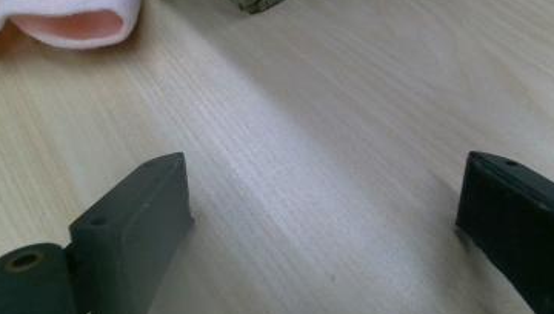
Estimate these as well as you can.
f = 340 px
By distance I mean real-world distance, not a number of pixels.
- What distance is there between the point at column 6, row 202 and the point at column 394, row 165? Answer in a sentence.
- The direct distance between the point at column 6, row 202 and the point at column 394, row 165 works out to 4.9 inches.
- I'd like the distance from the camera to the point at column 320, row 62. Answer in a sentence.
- The depth of the point at column 320, row 62 is 5.1 inches.
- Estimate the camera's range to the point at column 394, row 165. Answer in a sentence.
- Measured from the camera, the point at column 394, row 165 is 4.3 inches away.
